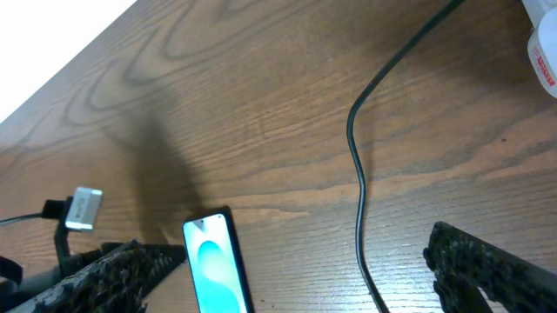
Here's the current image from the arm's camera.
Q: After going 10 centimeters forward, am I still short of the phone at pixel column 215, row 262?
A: yep
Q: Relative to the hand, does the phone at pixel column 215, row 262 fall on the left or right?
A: left
